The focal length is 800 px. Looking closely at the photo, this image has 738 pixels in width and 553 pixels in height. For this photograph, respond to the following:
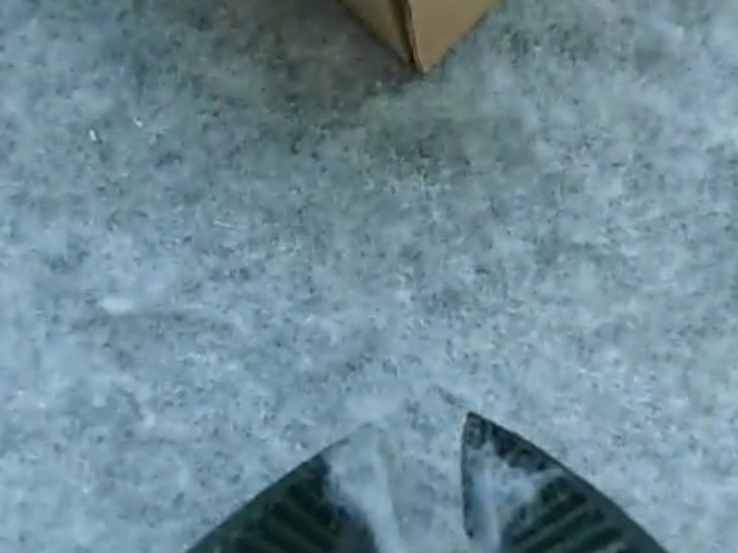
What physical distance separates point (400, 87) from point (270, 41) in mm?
25

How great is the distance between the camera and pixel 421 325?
136mm

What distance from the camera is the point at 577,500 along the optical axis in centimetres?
10.3

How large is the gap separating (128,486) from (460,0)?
9.9 centimetres

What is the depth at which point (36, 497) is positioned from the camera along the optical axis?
0.473 ft

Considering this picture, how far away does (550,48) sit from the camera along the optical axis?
0.456ft

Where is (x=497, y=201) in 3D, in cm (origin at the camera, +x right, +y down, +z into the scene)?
(2.2, -1.3, 13.7)

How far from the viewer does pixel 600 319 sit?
0.131 meters

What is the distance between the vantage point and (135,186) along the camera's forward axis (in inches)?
5.85

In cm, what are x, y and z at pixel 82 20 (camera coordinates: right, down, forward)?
(-5.2, -4.7, 15.4)

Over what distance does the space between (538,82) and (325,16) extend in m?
0.040

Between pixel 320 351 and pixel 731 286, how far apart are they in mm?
70

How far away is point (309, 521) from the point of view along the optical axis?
4.22 inches

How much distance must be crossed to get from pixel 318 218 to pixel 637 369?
0.060 meters

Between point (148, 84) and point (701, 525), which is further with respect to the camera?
point (148, 84)

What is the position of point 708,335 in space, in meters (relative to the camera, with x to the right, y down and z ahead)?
(0.056, 0.010, 0.128)

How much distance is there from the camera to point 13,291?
0.150m

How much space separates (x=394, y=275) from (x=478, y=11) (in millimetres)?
47

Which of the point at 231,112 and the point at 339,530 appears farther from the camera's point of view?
the point at 231,112

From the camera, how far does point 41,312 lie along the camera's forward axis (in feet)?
0.488

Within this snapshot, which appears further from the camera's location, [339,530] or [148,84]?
[148,84]
